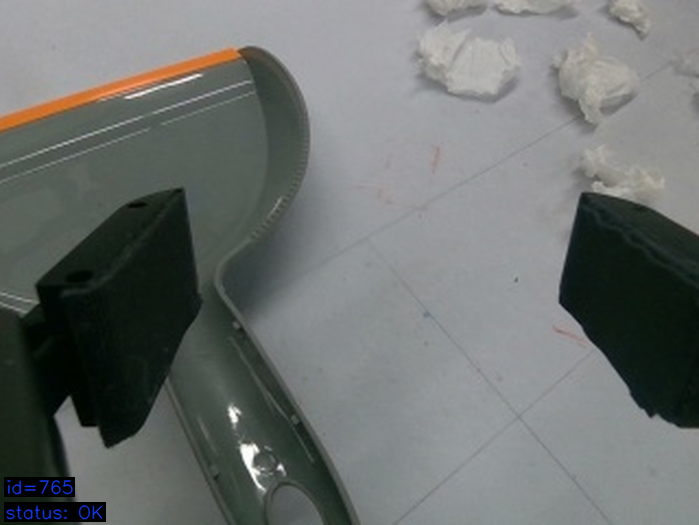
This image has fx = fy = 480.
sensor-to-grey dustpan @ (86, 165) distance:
218 millimeters
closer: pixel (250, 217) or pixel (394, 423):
pixel (394, 423)
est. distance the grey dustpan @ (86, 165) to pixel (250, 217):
84 millimeters
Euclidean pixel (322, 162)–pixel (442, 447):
138 millimeters
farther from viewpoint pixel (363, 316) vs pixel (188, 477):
pixel (363, 316)
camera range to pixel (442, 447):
164 millimeters
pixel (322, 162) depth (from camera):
231 millimeters
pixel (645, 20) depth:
306 millimeters
